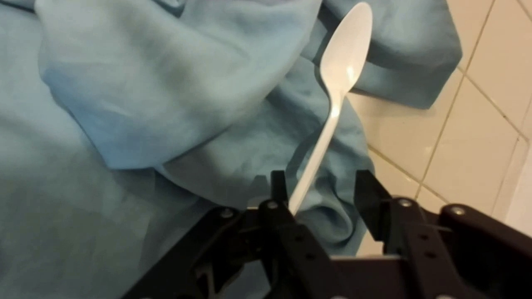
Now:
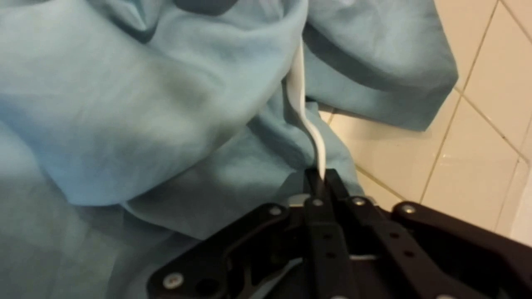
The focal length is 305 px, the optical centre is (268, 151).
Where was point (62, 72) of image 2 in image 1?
[110, 43]
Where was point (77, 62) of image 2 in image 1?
[122, 33]
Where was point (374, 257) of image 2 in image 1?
on the gripper
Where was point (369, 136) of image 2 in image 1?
[376, 113]
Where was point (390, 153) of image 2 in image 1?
[395, 131]
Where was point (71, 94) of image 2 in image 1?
[118, 63]
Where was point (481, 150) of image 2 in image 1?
[482, 128]
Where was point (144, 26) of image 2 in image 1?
[176, 3]
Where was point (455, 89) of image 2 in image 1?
[458, 68]
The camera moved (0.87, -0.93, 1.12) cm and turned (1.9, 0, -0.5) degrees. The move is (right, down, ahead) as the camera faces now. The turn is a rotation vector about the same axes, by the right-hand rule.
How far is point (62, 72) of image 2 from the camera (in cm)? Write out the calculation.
Match in image 1: (110, 43)
Lens distortion: small
Corrected for the turn = (110, 43) rotated by (-1.9, 0, 0.5) degrees = (113, 53)
Disparity in x = 113 − 62 = 51 px
Pixels from centre = 113 − 268 = -155 px
Depth = (focal length × move right − pixels from centre × move ahead) ÷ disparity = (305 × 0.87 − (-155) × 1.12) ÷ 51 = (265.35 − (-173.6)) ÷ 51 = 438.95 ÷ 51 = 8.6 cm
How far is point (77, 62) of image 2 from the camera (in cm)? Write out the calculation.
Match in image 1: (122, 33)
Lens distortion: small
Corrected for the turn = (122, 33) rotated by (-1.9, 0, 0.5) degrees = (125, 43)
Disparity in x = 125 − 77 = 48 px
Pixels from centre = 125 − 268 = -143 px
Depth = (focal length × move right − pixels from centre × move ahead) ÷ disparity = (305 × 0.87 − (-143) × 1.12) ÷ 48 = (265.35 − (-160.16)) ÷ 48 = 425.51 ÷ 48 = 8.9 cm
